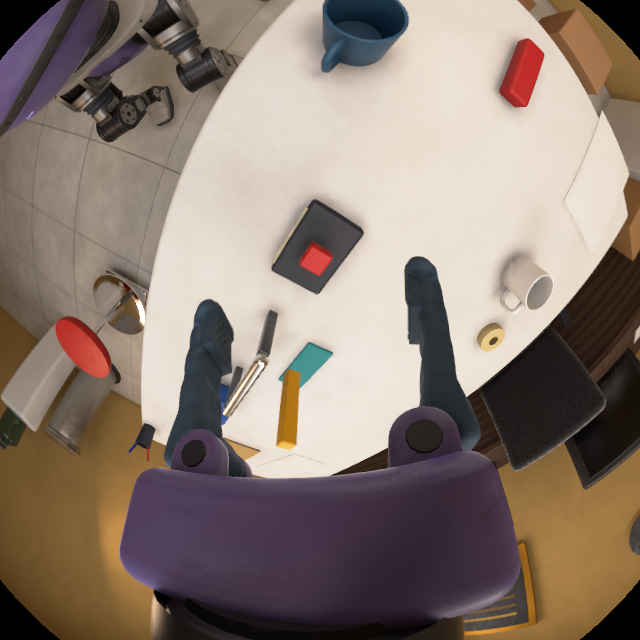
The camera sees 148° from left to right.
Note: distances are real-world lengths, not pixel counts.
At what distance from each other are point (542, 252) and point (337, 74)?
0.50 meters

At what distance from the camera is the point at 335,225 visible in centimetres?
33.3

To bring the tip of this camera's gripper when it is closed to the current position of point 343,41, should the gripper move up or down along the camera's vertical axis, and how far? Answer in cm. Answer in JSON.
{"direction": "up", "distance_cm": 27.5}

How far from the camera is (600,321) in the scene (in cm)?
61.0

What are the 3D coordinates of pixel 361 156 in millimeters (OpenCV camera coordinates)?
(57, -226, 289)

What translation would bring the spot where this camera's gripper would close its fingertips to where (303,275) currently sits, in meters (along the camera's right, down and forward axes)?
(-0.021, -0.057, 0.246)

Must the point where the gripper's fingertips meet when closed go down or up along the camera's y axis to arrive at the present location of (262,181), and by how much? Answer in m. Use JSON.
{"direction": "up", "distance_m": 0.184}

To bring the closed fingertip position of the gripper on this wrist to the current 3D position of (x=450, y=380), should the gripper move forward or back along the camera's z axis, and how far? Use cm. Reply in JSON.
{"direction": "back", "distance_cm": 7.1}

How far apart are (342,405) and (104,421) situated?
255.5 centimetres

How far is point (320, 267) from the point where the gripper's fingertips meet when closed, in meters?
0.21

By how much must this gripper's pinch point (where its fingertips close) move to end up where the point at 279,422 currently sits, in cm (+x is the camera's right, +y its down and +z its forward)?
(-5.2, 15.5, 18.8)

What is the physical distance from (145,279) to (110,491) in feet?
6.43

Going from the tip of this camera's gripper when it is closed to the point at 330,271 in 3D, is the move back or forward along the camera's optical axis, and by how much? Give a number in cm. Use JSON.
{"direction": "forward", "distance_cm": 24.3}

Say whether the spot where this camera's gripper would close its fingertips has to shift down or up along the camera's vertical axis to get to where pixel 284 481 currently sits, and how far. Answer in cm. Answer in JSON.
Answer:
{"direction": "down", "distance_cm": 4.4}

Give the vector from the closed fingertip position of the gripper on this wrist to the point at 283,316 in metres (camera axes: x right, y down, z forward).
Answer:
(-0.063, 0.006, 0.318)

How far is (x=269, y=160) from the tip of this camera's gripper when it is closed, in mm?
268

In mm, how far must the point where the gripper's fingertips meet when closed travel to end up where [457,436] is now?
102

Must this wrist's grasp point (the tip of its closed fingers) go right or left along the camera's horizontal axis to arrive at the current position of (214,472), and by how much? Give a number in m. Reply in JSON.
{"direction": "left", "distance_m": 0.024}

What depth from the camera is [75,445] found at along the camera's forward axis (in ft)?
3.49

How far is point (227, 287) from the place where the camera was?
16.28 inches
